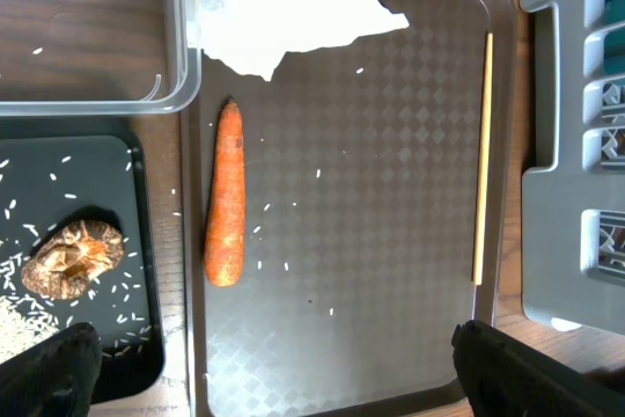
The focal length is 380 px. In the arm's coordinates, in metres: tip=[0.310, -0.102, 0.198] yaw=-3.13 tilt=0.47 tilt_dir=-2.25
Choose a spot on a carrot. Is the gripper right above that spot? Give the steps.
Carrot: pixel (225, 232)
Spot straight below the gripper: (196, 228)
Offset right in the picture ≈ 0.019 m
Offset up in the picture ≈ -0.001 m
Picture right, in the arm's axes = (cos(yaw), sin(yaw)) = (cos(-3.13), sin(-3.13)) = (-1.000, -0.012)
Picture up, in the arm's axes = (-sin(yaw), cos(yaw)) = (0.012, -1.000)
Move = offset right × picture right + offset up × picture up = 0.019 × (-1.000, -0.012) + (-0.001) × (0.012, -1.000) = (-0.019, 0.001) m
New position = tip + move = (0.310, -0.102) + (-0.019, 0.001) = (0.291, -0.101) m
Distance to move = √((-0.019)² + 0.001²) = 0.019 m
Lined up (within 0.02 m)? 0.019 < 0.02, so yes
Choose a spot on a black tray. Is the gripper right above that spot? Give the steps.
Black tray: pixel (37, 140)
Spot straight below the gripper: (196, 228)
Offset right in the picture ≈ -0.104 m
Offset up in the picture ≈ 0.062 m
Picture right, in the arm's axes = (cos(yaw), sin(yaw)) = (cos(-3.13), sin(-3.13)) = (-1.000, -0.012)
Picture up, in the arm's axes = (-sin(yaw), cos(yaw)) = (0.012, -1.000)
Move = offset right × picture right + offset up × picture up = -0.104 × (-1.000, -0.012) + 0.062 × (0.012, -1.000) = (0.105, -0.061) m
New position = tip + move = (0.310, -0.102) + (0.105, -0.061) = (0.415, -0.163) m
Distance to move = √(0.105² + (-0.061)²) = 0.121 m
Lined up (within 0.02 m)? 0.121 ≥ 0.02, so no
